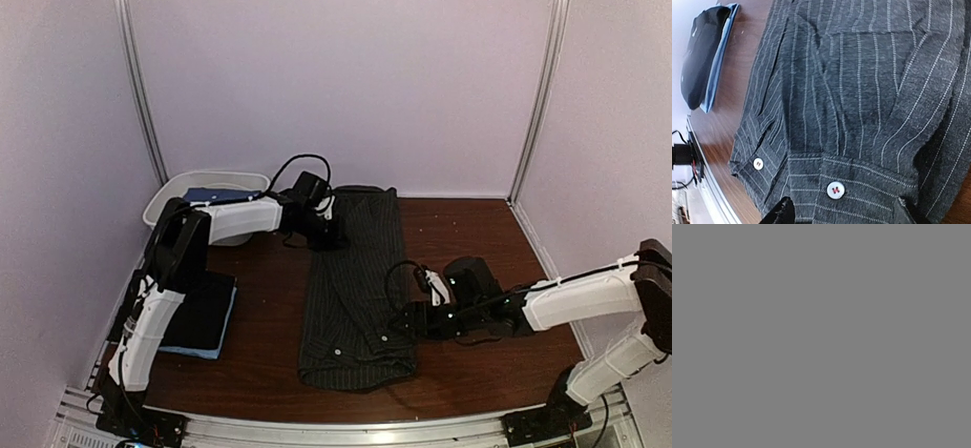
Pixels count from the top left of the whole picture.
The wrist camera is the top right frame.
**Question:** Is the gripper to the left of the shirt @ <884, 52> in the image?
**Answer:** Yes

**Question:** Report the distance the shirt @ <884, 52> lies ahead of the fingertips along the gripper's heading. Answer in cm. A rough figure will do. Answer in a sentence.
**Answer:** That'd be 5 cm.

